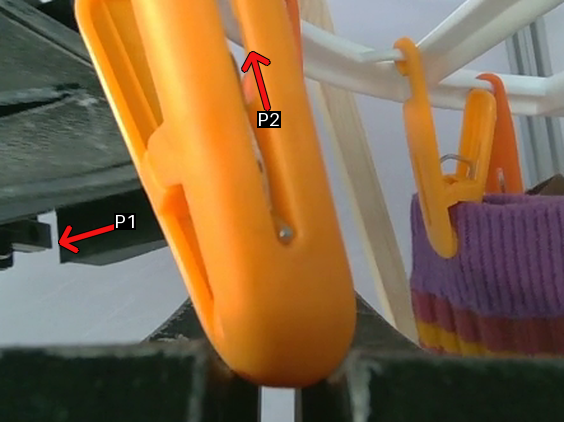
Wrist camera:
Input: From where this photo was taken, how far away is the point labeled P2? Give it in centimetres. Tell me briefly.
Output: I'd estimate 6.1 cm.
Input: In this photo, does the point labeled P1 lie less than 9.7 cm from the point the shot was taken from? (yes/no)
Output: No
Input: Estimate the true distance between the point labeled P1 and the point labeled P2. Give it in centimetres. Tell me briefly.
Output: About 14.1 cm apart.
